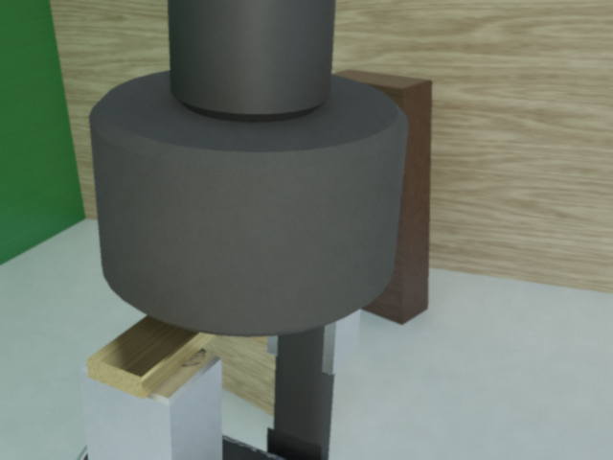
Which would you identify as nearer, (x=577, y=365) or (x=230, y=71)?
(x=230, y=71)

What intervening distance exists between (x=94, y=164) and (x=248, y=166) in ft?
0.15

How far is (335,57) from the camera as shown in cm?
260.3

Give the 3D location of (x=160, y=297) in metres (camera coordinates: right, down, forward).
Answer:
(-0.035, 0.016, 0.183)

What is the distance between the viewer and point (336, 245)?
180mm

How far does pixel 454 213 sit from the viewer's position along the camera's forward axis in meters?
2.63

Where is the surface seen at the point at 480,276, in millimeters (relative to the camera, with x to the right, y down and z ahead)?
(600, 160, 2667)

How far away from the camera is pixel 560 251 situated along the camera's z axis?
2527 millimetres

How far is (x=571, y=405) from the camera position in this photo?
6.448 ft

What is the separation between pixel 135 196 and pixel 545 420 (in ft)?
6.27

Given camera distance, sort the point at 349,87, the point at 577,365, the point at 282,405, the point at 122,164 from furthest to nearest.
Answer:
the point at 577,365 > the point at 282,405 > the point at 349,87 > the point at 122,164

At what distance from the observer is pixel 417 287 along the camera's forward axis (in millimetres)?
2383

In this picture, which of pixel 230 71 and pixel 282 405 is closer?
pixel 230 71

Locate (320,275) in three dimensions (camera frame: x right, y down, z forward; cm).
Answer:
(0.3, 1.1, 18.1)

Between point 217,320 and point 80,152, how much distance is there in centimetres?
319.9

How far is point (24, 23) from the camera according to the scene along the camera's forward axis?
289.9 centimetres

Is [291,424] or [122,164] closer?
[122,164]

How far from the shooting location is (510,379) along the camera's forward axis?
2087mm

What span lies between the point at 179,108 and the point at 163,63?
2.81 meters

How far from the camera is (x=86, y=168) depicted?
3.24 meters

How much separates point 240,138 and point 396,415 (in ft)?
6.13

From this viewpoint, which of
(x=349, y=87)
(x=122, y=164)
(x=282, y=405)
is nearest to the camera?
(x=122, y=164)

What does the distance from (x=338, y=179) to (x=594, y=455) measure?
1823mm
